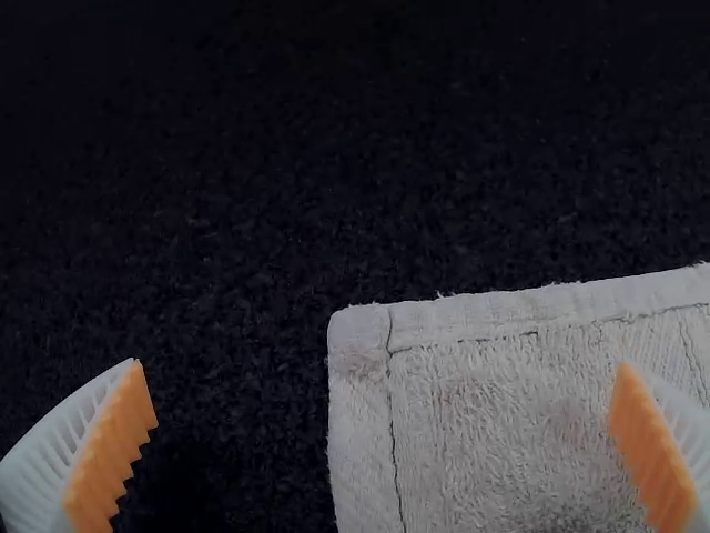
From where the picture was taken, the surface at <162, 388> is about 122 mm away.
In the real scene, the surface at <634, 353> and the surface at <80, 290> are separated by 130 mm, point to point.
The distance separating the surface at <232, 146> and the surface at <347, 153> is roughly 31 mm.
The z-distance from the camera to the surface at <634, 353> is 123 mm.
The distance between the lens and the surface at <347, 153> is 149 mm.
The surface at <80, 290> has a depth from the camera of 133 mm.
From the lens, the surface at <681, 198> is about 142 mm away.
